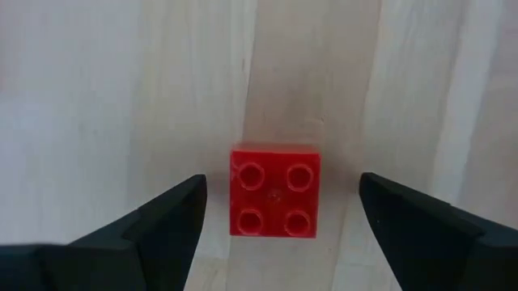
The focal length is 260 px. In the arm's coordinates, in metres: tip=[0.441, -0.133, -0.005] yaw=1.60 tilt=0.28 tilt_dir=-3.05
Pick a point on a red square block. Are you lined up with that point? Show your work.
Red square block: pixel (275, 191)
Going straight down, the gripper lands at: (282, 189)
Error right in the picture ≈ -0.003 m
Error up in the picture ≈ 0.004 m
Picture right, in the arm's axes = (cos(yaw), sin(yaw)) = (cos(1.60), sin(1.60)) = (-0.029, 1.000)
Picture up, in the arm's axes = (-sin(yaw), cos(yaw)) = (-1.000, -0.029)
Move = error right × picture right + error up × picture up = -0.003 × (-0.029, 1.000) + 0.004 × (-1.000, -0.029) = (-0.004, -0.003) m
Goal = tip + move = (0.441, -0.133) + (-0.004, -0.003) = (0.437, -0.136) m
Distance to move = √((-0.004)² + (-0.003)²) = 0.005 m
Lined up (within 0.02 m)? 0.005 < 0.02, so yes
